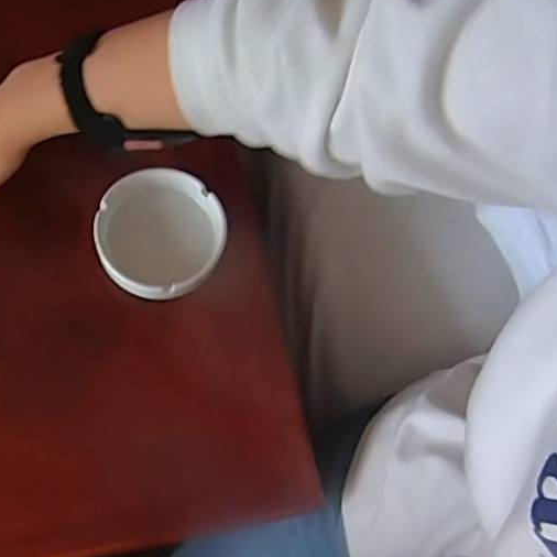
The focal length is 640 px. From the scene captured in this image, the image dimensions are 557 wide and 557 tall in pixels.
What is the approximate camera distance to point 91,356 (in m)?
0.46

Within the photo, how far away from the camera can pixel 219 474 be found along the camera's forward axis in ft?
1.49

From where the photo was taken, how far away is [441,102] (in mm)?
251

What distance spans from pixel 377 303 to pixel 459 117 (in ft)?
1.25

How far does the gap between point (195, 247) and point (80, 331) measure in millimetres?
110

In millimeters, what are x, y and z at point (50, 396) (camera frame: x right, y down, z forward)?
(-172, 90, 452)

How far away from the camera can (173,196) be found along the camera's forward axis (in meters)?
0.50

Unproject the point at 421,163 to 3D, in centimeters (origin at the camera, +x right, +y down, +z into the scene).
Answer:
(5.5, -4.6, 27.6)

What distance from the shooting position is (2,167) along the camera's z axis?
17.11 inches

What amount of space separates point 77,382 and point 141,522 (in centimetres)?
11.1

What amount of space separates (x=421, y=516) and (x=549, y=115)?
0.954 ft

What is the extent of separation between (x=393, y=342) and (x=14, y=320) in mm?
347

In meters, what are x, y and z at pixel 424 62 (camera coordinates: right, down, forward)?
(0.050, -0.077, 0.243)

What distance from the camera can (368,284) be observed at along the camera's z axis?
0.62 meters

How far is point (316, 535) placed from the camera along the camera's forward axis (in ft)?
1.64

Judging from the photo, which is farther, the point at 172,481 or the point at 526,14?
the point at 172,481

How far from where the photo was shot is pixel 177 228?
1.612 ft

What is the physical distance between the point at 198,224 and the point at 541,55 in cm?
31.4

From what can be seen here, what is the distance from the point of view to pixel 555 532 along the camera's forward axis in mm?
251
